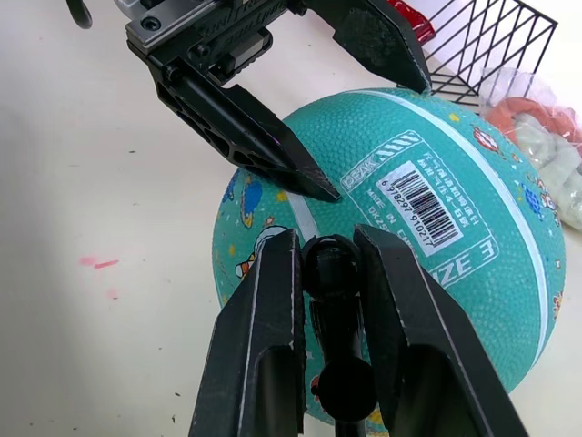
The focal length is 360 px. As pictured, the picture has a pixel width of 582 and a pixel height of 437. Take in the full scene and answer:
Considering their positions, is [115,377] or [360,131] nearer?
[360,131]

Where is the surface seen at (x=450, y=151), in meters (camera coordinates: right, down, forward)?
(0.055, -0.022, 0.120)

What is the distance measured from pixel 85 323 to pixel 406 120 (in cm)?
21.4

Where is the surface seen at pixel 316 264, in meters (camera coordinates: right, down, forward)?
(0.007, 0.012, 0.090)

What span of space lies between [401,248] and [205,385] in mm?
49

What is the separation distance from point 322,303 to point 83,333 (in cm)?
18.6

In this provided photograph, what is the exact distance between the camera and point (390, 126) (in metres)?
0.13

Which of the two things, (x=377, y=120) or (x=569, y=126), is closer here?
(x=377, y=120)

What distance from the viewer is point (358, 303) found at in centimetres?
9.2

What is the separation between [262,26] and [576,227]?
1.423 ft

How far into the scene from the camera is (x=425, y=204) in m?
0.11

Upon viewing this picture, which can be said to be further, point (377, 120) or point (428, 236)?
point (377, 120)

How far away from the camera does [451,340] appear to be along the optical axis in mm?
60

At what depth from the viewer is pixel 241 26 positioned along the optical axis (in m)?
0.15

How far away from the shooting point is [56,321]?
8.37 inches

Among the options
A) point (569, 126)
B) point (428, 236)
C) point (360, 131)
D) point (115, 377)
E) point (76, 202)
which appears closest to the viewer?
point (428, 236)

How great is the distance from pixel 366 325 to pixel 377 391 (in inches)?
0.59

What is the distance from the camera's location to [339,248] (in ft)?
0.30

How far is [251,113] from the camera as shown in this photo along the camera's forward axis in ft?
0.41

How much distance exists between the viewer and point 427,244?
10.7cm

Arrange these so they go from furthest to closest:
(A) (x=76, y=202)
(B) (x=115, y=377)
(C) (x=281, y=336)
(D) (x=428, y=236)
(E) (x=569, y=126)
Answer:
1. (E) (x=569, y=126)
2. (A) (x=76, y=202)
3. (B) (x=115, y=377)
4. (D) (x=428, y=236)
5. (C) (x=281, y=336)

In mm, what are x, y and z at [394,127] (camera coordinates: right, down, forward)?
(38, -32, 128)

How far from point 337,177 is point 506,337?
0.242ft
